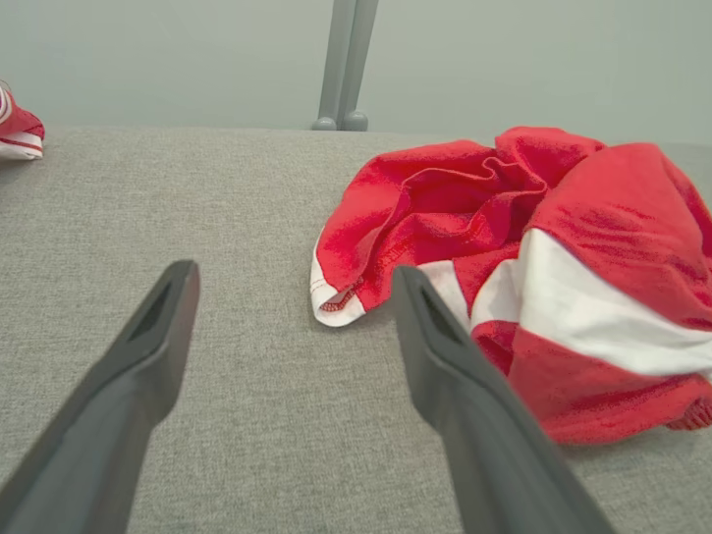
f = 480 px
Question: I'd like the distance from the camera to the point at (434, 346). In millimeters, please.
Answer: Roughly 82 mm.

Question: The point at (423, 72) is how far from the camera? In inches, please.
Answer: Around 28.6 in.

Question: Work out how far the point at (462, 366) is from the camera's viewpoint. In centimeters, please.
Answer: It's roughly 7.8 cm from the lens.

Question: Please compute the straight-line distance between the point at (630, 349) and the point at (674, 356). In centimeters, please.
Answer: About 2.1 cm.

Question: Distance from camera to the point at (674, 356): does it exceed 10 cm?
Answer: yes

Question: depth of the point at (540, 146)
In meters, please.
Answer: 0.230 m or so.

